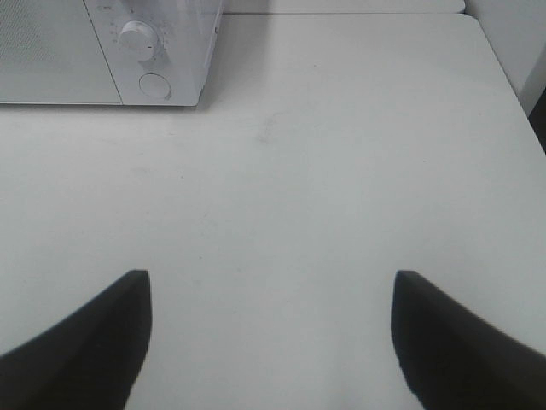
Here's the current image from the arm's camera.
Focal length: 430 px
How far off is the spot at pixel (113, 345) from whoever took this picture in mm? Number only. 92
I'd like the distance from the camera to the spot at pixel (21, 42). [mm] Number only. 462
Does the spot at pixel (421, 386) fall at a range of less than 52 millimeters from the camera? True or false? False
Between the spot at pixel (165, 328) and the spot at pixel (443, 353), which is at greater depth? spot at pixel (165, 328)
Can you see whether the spot at pixel (209, 266) or the spot at pixel (482, 119) is farther from the camera? spot at pixel (482, 119)
